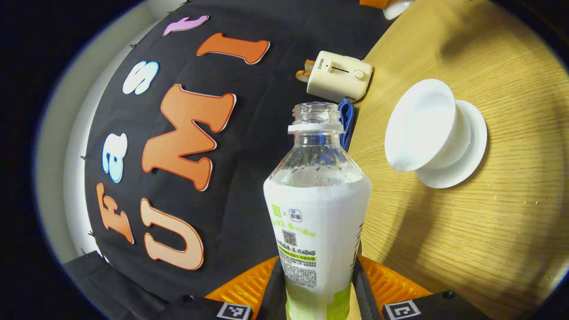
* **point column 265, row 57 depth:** 59 centimetres
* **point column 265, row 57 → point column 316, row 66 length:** 28 centimetres
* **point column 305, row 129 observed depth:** 10 centimetres
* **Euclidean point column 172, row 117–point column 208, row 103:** 15 centimetres
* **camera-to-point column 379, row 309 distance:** 5 centimetres
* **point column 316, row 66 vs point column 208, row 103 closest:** Point column 316, row 66
